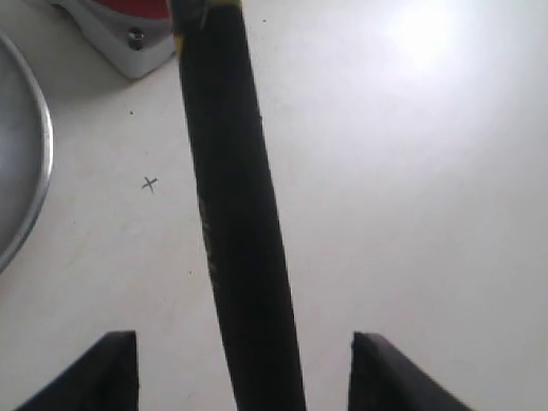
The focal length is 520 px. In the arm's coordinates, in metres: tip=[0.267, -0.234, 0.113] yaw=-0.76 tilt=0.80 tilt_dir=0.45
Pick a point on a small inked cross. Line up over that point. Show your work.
Small inked cross: at (149, 185)
Going straight down, the gripper lands at: (250, 369)
Gap right in the picture ≈ -0.007 m
Gap up in the picture ≈ 0.106 m
Picture right, in the arm's axes = (cos(yaw), sin(yaw)) = (cos(-0.76), sin(-0.76)) = (0.725, -0.689)
Picture up, in the arm's axes = (-sin(yaw), cos(yaw)) = (0.689, 0.725)
Move = gap right * picture right + gap up * picture up = -0.007 * (0.725, -0.689) + 0.106 * (0.689, 0.725) = (0.068, 0.082) m
Goal = tip + move = (0.267, -0.234) + (0.068, 0.082) = (0.335, -0.152) m
Length of the move = sqrt(0.068^2 + 0.082^2) = 0.107 m
Lined up before the move (within 0.02 m)? 0.107 >= 0.02, so no
